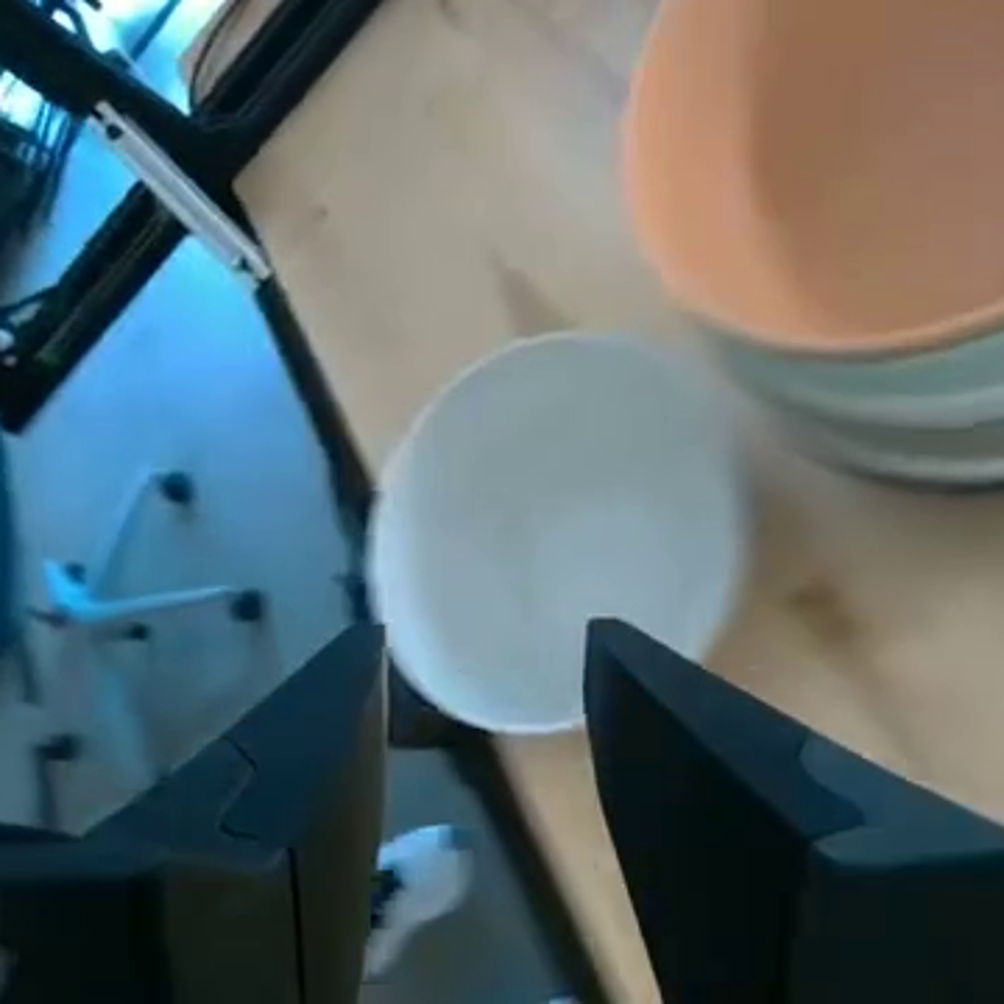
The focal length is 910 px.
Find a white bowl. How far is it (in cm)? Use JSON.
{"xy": [561, 570], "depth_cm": 39.6}
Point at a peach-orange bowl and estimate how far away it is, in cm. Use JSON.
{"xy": [952, 193], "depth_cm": 25.9}
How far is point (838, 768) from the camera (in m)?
0.069
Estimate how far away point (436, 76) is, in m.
0.548
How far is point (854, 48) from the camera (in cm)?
26.1
